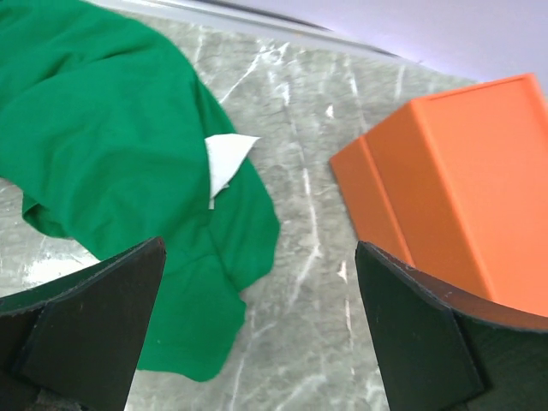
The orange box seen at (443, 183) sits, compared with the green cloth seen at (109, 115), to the right in the photo.
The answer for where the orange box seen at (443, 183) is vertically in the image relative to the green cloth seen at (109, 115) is down.
